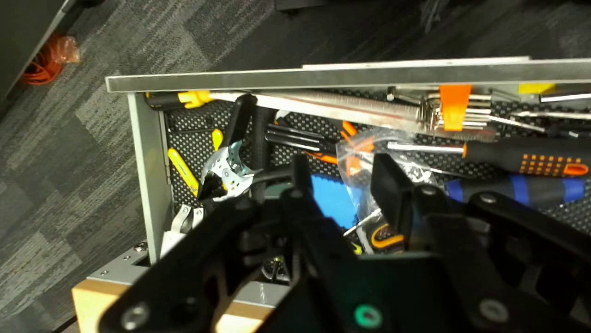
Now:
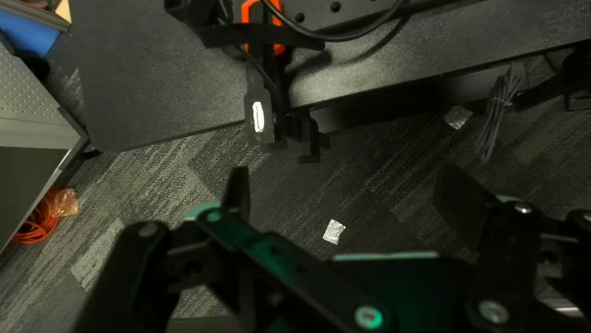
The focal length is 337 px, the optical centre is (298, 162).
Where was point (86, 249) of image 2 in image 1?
[88, 96]
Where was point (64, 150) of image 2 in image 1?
out of view
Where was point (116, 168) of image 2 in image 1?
[114, 21]
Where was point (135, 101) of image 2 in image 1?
out of view
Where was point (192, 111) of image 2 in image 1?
out of view
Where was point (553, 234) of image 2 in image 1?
on the gripper
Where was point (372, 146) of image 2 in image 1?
[352, 26]
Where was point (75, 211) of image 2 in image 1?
[76, 59]
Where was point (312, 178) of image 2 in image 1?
[295, 50]
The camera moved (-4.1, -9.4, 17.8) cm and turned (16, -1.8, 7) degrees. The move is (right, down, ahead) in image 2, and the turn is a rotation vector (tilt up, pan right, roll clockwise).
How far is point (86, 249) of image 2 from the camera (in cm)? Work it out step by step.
Same point in image 1: (88, 96)
Lens distortion: small
Without the rotation = (88, 96) rotated by (-16, 1.8, -7) degrees = (103, 216)
Disparity in y = 216 - 249 = -33 px
Pixels from centre = 216 - 162 = 54 px
Depth = (focal length * move down - pixels from centre * move ahead) / disparity = (337 * (-9.4) - 54 * 17.8) / (-33) = (-3167.8 - 961.2) / (-33) = -4129 / (-33) = 125.1 cm
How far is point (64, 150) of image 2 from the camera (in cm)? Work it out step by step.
Same point in image 1: out of view, so can't triangulate
Depth: about 105.5 cm
